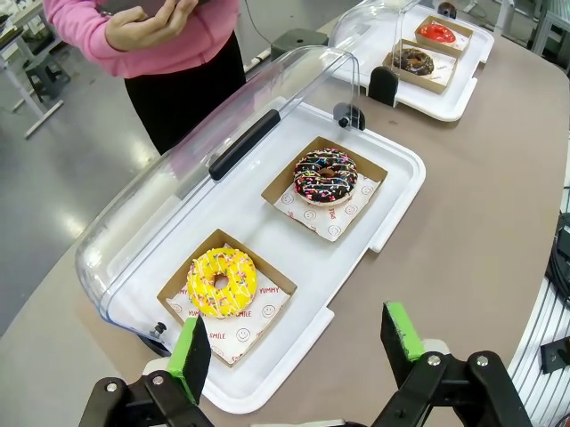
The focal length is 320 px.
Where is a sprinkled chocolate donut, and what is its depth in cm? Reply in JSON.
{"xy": [325, 175], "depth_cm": 45.6}
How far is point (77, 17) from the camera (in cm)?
39.8
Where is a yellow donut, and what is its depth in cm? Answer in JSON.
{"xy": [230, 262], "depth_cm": 40.8}
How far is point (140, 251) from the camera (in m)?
0.27
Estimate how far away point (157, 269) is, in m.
0.45
